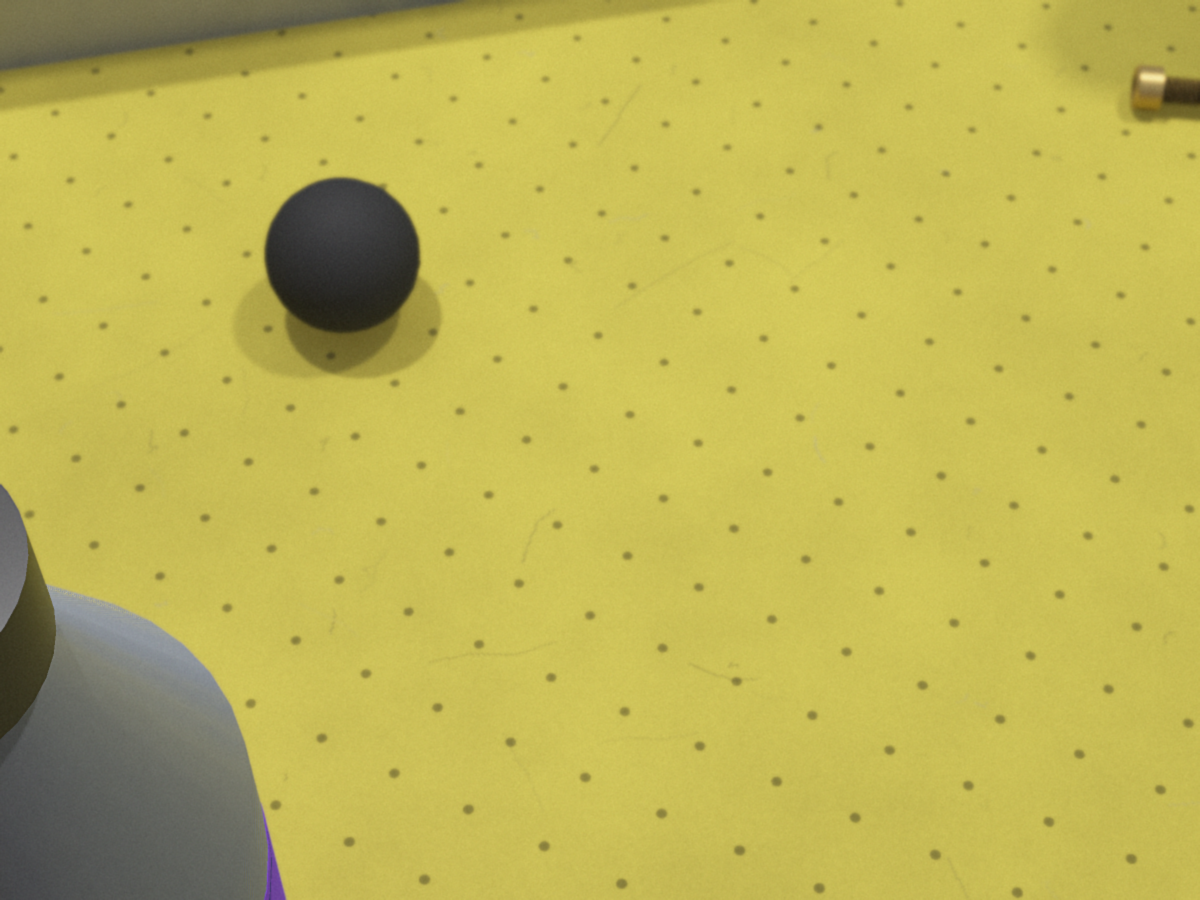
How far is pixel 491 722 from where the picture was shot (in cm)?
36.6

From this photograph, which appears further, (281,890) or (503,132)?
(503,132)

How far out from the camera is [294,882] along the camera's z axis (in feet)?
1.144

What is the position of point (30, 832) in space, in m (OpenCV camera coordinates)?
(-0.055, 0.037, 0.211)

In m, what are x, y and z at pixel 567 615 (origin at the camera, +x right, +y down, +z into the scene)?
(-0.006, 0.029, 0.379)

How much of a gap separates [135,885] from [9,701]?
29mm

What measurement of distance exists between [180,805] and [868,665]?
0.565 ft

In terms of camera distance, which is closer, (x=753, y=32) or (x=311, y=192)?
(x=311, y=192)

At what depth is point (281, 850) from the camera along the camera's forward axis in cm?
35.2

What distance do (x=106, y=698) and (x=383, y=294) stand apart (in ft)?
0.619

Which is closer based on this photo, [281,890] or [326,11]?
[281,890]

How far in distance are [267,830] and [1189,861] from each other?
16.6 cm

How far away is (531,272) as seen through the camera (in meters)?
0.426

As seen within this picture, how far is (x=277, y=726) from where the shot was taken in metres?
0.366

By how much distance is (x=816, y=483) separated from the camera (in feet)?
1.299

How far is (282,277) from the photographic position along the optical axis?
399mm

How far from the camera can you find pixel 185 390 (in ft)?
1.339
